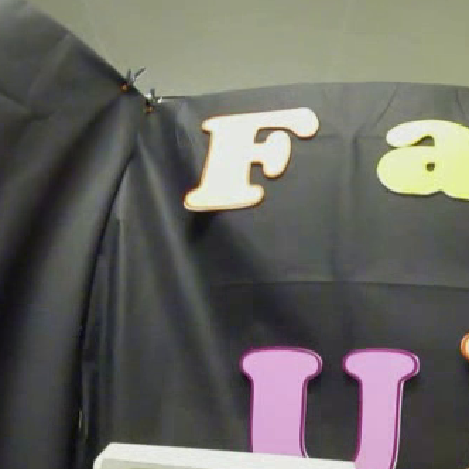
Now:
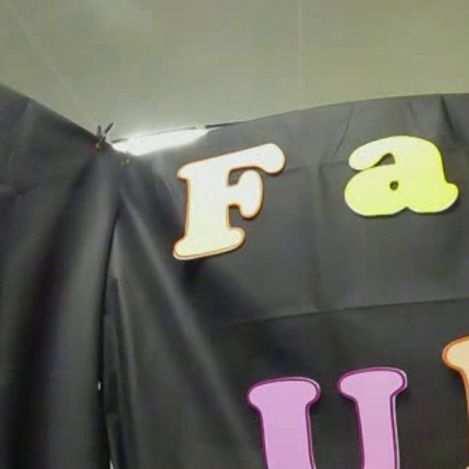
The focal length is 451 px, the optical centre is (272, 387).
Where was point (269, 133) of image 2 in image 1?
[306, 99]
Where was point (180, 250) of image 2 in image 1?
[191, 201]
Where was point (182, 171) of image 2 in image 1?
[207, 123]
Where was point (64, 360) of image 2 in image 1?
[47, 299]
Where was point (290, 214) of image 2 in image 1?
[316, 179]
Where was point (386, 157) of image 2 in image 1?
[426, 138]
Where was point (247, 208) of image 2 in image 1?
[271, 168]
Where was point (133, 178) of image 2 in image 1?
[153, 125]
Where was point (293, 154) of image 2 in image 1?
[328, 122]
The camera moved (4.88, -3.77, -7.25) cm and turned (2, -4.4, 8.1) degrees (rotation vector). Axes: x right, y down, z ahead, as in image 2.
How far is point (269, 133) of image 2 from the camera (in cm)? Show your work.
Match in image 1: (306, 99)
Lens distortion: too large to triangulate
Depth ≈ 94.9 cm
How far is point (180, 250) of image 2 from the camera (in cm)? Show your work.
Match in image 1: (191, 201)
Lens distortion: too large to triangulate
Depth ≈ 97.7 cm
